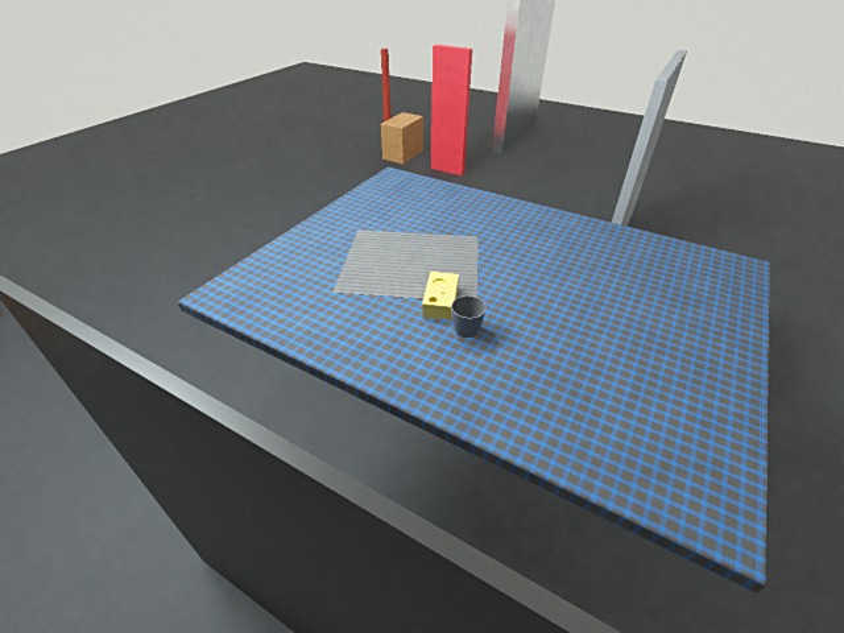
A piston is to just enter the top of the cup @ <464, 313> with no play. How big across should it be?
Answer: 6.4 cm
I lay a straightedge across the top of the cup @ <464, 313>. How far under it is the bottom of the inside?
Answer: 5.1 cm
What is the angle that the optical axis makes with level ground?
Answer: 41 deg
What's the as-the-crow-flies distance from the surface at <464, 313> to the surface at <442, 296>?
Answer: 5.9 cm
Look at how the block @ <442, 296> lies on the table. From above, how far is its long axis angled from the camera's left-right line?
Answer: 81 deg
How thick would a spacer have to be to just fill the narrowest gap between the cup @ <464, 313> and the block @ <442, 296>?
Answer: 0.8 cm
